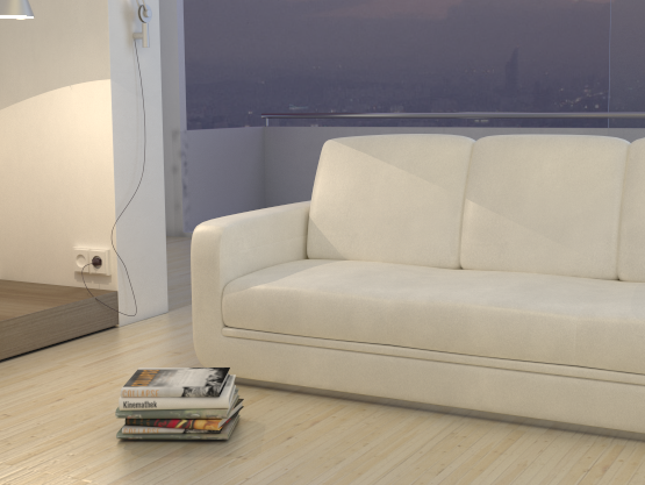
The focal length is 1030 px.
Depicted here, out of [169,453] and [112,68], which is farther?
[112,68]

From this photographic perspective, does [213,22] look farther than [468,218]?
Yes

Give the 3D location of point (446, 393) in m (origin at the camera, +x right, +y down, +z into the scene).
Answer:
(0.39, 0.47, 3.23)

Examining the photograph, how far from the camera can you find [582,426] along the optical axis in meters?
3.06

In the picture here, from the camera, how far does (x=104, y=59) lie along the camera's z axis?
4455mm

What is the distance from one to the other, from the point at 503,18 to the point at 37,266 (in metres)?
7.77

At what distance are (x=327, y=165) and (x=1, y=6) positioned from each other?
1.35 meters

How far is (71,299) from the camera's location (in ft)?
14.4

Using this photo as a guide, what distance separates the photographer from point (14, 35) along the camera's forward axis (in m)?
4.69

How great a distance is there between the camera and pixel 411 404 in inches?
131

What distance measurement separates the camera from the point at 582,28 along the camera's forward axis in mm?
11511

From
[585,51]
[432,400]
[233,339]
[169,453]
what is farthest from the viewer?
[585,51]

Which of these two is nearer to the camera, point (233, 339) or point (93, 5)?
point (233, 339)

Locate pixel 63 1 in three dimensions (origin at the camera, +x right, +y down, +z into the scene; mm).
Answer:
(-1134, -1054, 4523)

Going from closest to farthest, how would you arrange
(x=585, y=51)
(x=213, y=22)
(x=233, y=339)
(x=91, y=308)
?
(x=233, y=339) → (x=91, y=308) → (x=213, y=22) → (x=585, y=51)

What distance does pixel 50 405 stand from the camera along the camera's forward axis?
3443 mm

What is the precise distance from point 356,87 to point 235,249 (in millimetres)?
7663

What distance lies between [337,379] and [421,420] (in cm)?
35

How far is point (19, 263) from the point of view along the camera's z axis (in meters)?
4.85

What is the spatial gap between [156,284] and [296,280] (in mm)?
1453

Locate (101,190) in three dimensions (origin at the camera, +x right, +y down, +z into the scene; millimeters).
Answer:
(-969, -231, 4552)

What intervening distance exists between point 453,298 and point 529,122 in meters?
8.68

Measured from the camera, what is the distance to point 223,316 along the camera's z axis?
11.9 ft
